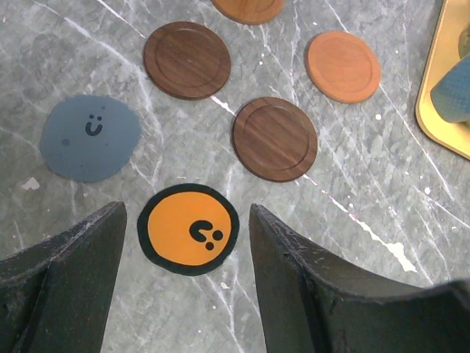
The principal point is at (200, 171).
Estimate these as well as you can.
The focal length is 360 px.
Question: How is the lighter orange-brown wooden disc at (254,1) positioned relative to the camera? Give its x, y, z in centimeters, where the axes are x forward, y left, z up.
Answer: (39.9, -6.1, 19.2)

